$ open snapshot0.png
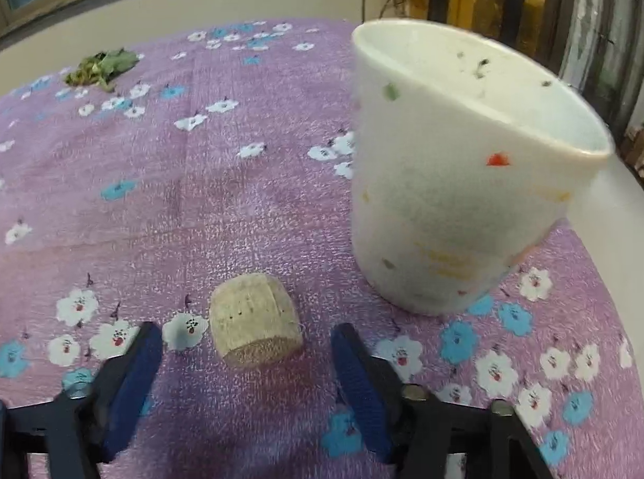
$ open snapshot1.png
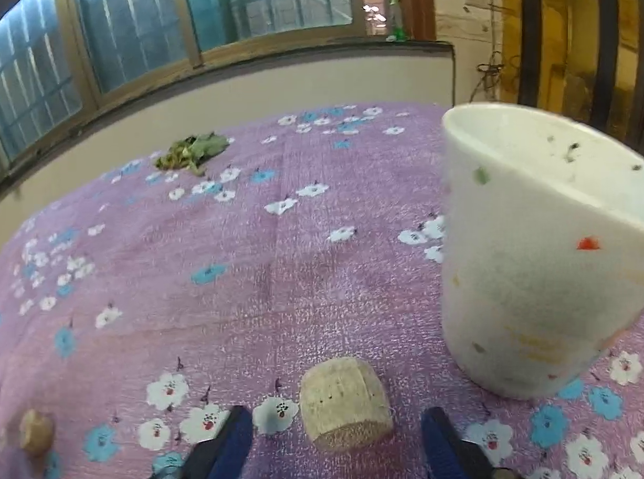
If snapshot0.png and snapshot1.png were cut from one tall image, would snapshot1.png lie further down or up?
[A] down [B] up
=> [B]
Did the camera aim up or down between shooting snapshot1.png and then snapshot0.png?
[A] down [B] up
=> [A]
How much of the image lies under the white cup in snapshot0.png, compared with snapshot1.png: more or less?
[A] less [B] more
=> [B]
